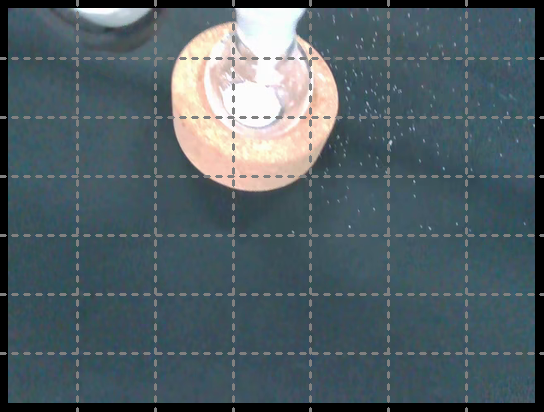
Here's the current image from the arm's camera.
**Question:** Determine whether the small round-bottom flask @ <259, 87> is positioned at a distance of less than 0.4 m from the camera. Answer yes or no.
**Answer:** yes

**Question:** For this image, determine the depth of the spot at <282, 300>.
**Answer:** 0.230 m

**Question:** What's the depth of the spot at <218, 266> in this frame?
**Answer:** 0.231 m

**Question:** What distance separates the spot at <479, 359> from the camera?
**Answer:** 0.236 m

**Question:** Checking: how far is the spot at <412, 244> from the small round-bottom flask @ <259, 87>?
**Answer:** 0.109 m

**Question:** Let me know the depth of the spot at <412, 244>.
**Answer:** 0.253 m

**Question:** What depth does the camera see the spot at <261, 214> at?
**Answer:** 0.245 m

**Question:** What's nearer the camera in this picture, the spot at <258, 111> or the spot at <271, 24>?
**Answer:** the spot at <271, 24>

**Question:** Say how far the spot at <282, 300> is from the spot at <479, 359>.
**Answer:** 0.096 m

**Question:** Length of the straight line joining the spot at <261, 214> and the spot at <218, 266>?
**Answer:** 0.033 m

